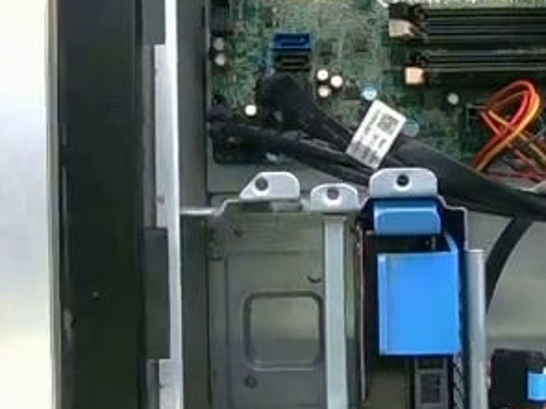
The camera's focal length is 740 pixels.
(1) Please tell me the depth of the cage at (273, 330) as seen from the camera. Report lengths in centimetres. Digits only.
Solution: 34.6
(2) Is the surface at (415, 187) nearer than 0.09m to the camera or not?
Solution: Nope.
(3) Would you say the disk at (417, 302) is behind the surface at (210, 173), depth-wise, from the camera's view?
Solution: Nope.
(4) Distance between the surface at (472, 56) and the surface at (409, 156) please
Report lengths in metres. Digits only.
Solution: 0.085
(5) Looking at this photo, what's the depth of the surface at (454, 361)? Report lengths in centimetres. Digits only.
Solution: 19.1
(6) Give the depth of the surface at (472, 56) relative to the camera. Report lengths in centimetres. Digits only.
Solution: 31.3
